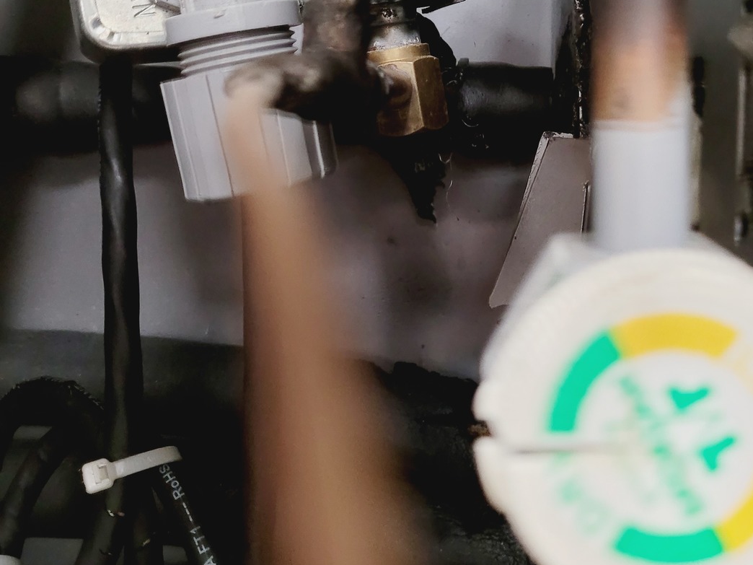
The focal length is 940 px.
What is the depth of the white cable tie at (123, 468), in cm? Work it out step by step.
Endpoints: (83, 481), (178, 450)
Actual size ≈ 2.1 cm
Size in pixels = √((178 − 83)² + (481 − 450)²) = 100 px
Depth = focal length × actual size / size in pixels = 940 × 2.1 / 100 = 19.7 cm
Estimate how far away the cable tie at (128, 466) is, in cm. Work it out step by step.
Endpoints: (82, 480), (177, 449)
Actual size ≈ 2.1 cm
Size in pixels = √((177 − 82)² + (480 − 449)²) = 100 px
Depth = focal length × actual size / size in pixels = 940 × 2.1 / 100 = 19.7 cm
